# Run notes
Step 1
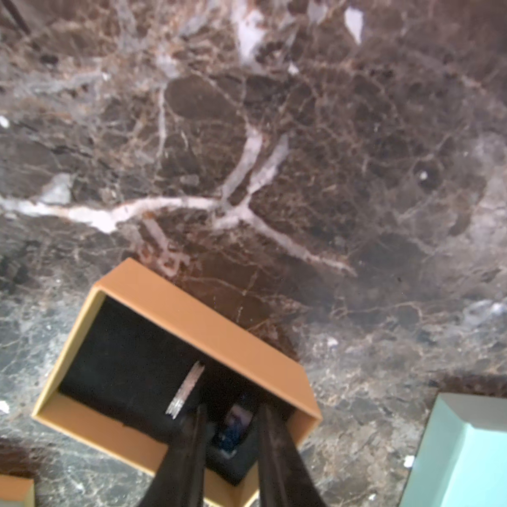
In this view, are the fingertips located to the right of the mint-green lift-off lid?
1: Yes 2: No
2: No

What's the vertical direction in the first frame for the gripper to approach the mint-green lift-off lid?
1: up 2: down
2: down

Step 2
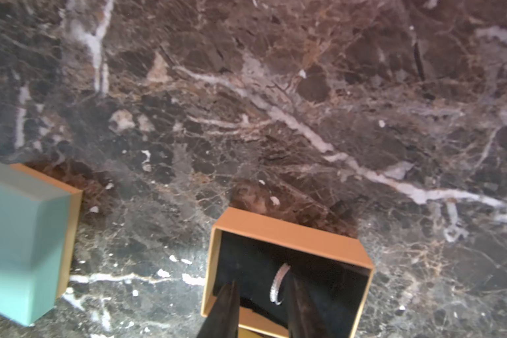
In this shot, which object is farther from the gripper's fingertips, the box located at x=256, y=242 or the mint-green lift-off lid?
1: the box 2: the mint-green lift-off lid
2: the mint-green lift-off lid

